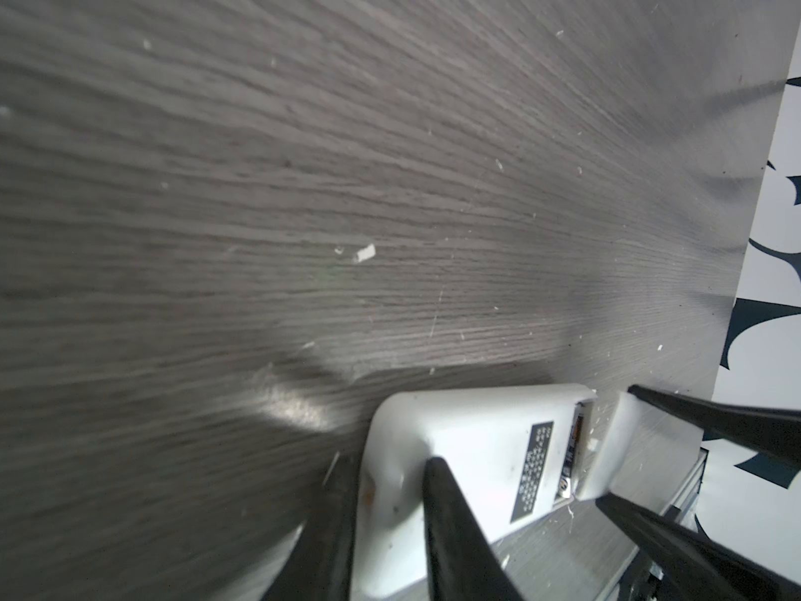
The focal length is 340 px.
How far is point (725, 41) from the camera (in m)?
0.264
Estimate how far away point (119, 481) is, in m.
0.064
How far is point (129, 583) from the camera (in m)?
0.068
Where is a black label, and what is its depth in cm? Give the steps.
Position in the image: (540, 432)
Endpoints: (522, 516), (543, 423)
Size in pixels = sqrt((543 - 522)^2 + (516 - 423)^2) = 95 px
Real size ≈ 3.4 cm
Distance = focal length * real size / size in pixels = 340 * 3.4 / 95 = 12.2 cm
